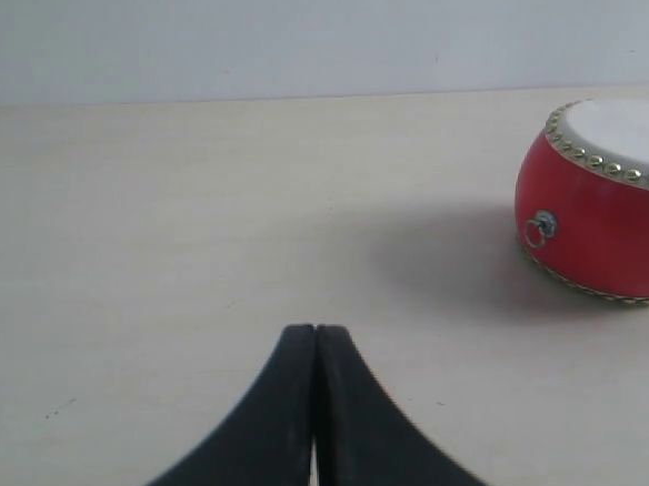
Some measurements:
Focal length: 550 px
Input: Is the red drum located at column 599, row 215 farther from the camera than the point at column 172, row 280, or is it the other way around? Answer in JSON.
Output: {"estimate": "point at column 172, row 280"}
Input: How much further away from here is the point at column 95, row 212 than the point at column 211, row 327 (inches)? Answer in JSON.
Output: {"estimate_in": 4.0}
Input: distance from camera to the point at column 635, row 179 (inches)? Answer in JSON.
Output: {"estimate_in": 12.3}
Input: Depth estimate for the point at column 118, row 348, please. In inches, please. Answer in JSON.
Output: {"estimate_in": 13.2}
